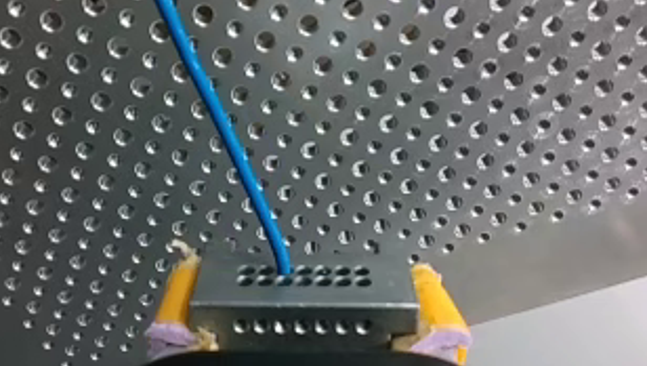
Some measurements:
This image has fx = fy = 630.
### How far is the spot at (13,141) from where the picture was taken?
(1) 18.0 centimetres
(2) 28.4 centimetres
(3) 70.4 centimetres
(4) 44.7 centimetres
2

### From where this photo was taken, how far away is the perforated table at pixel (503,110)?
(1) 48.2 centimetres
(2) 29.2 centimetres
2

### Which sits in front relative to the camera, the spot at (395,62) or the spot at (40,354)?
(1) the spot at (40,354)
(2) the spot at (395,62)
2

